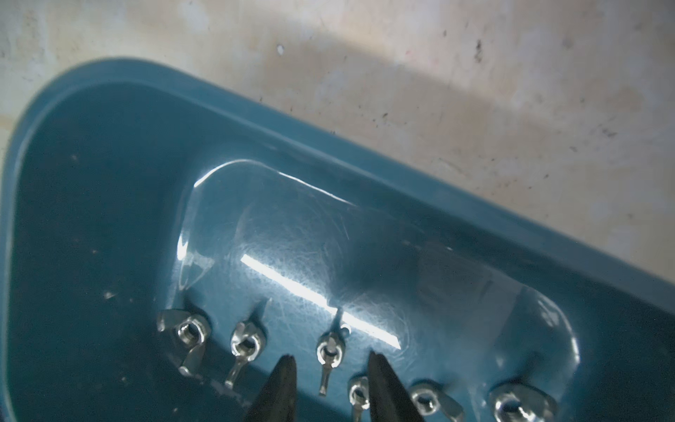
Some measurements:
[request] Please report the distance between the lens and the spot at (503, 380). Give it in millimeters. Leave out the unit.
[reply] 120
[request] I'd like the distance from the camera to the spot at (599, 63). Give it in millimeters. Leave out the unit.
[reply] 95
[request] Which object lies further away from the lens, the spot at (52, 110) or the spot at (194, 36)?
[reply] spot at (194, 36)
